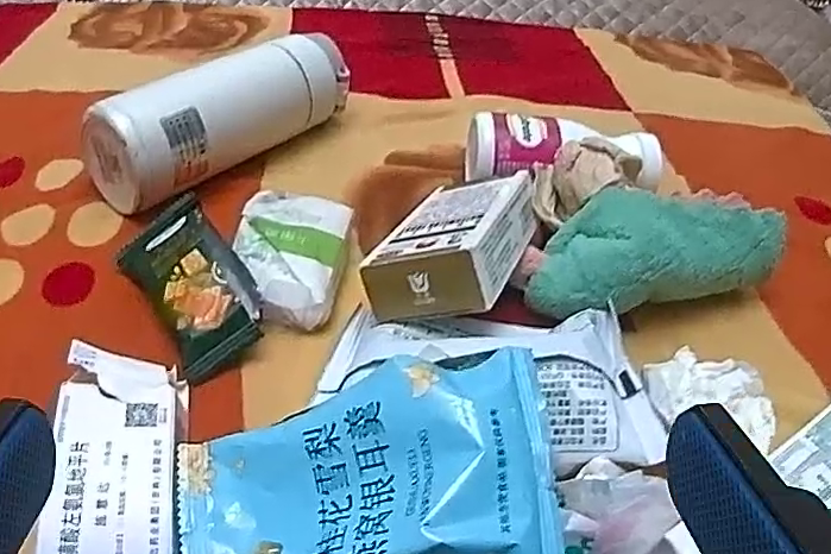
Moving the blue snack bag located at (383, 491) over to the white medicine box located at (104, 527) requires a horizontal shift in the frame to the left.
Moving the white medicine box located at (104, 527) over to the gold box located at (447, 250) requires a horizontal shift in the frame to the right.
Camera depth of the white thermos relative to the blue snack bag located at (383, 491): farther.
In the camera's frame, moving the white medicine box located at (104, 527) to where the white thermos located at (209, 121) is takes 0 cm to the right, 15 cm up and 18 cm forward.
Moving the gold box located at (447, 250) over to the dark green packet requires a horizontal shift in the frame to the left.
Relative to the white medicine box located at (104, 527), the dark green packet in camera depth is farther.
